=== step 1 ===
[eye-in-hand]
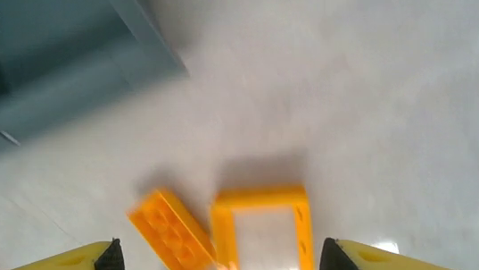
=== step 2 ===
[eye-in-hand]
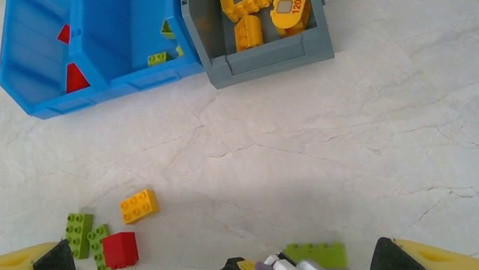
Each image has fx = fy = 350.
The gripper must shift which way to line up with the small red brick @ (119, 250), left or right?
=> left
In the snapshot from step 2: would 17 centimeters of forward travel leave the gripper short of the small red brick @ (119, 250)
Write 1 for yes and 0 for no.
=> 1
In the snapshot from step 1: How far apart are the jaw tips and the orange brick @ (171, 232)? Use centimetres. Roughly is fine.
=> approximately 16 centimeters
